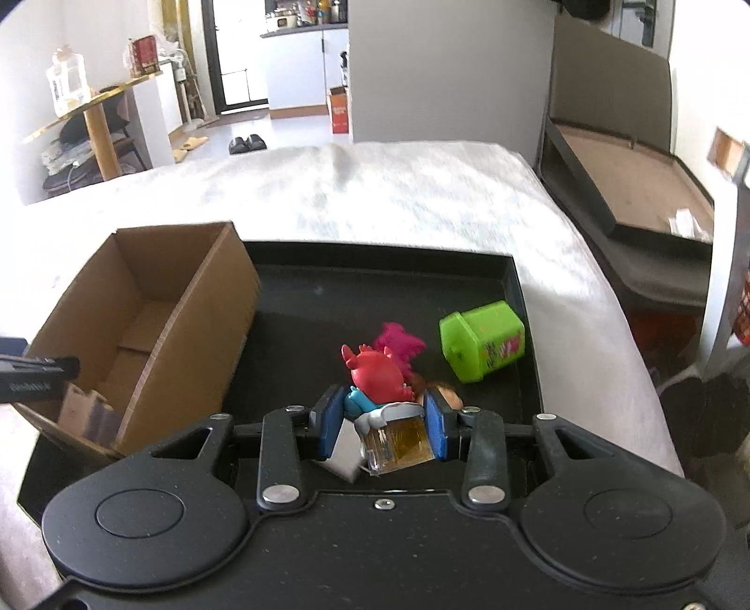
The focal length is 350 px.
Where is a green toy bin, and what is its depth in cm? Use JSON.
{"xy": [483, 340], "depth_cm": 23.1}
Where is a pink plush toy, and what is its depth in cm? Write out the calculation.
Position in the image: (399, 343)
Edge pixels: (380, 334), (414, 358)
Span in the image = √((414 − 380)² + (358 − 334)²) = 42 px
Real span ≈ 3.1 cm
Distance from the camera = focal length × real span / span in the image = 350 × 3.1 / 42 = 25.8 cm
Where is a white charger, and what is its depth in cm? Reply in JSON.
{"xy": [345, 453], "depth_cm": 20.6}
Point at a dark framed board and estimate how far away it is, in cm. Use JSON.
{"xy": [624, 188], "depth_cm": 50.2}
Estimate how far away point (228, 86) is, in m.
2.507
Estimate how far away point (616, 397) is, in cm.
23.9
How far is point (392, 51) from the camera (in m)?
1.165
